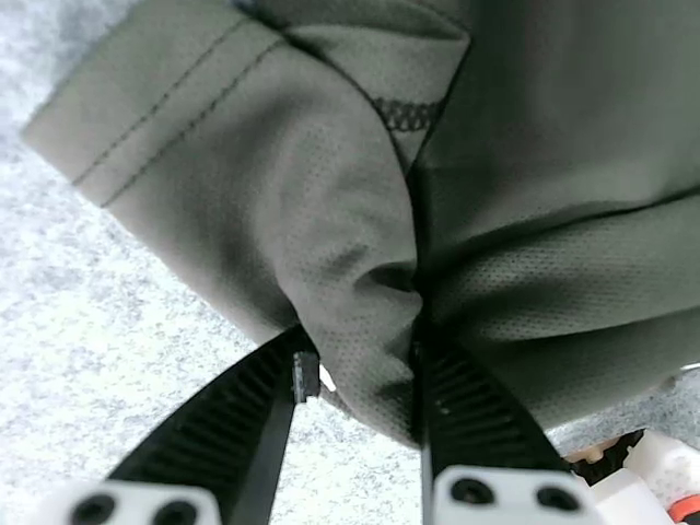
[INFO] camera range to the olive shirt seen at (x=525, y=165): 4.9 in.
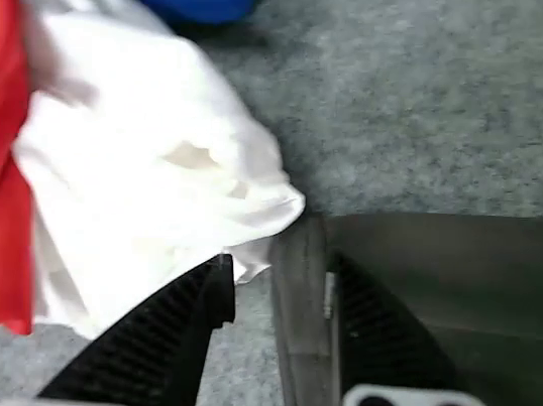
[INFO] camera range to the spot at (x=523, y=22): 6.8 in.
